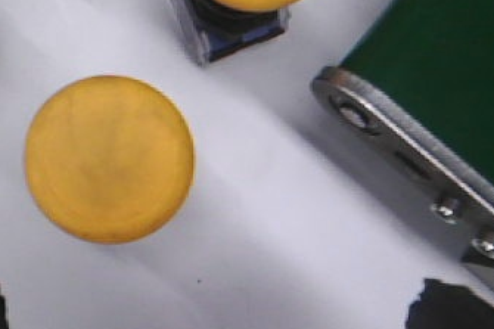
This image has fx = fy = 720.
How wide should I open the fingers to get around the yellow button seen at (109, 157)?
That'd be about 3.8 cm.
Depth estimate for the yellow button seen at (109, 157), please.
Roughly 16.0 cm.
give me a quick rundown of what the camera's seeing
A round yellow object sits on a white surface at the left, with another yellow-topped item on a dark, clear-edged base cut off at the top. At the right is a green surface with a metal side rail fitted with bolts. Black shapes poke in at the bottom corners, probably parts of the gripper.
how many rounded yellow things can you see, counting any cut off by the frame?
Two.
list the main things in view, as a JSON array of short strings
["round yellow disc-like object", "partly visible yellow-topped object with a dark and clear base", "green surface with a metal side rail", "white surface", "black shapes at the bottom corners"]
